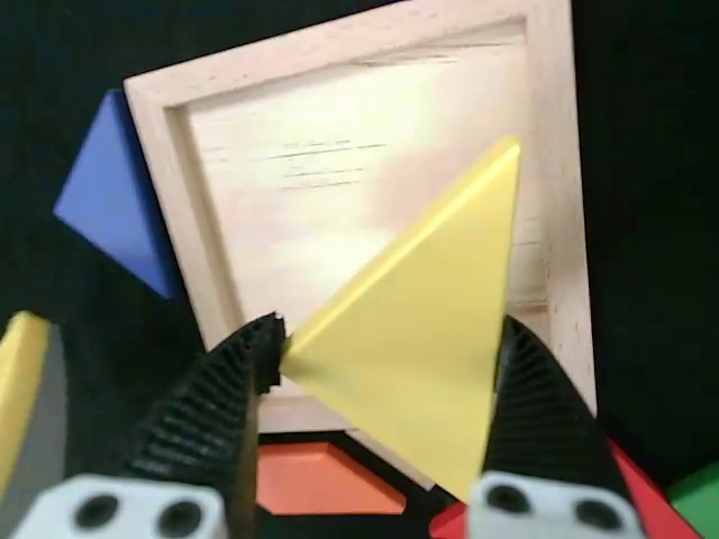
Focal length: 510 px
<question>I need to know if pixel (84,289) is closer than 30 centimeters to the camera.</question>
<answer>Yes.</answer>
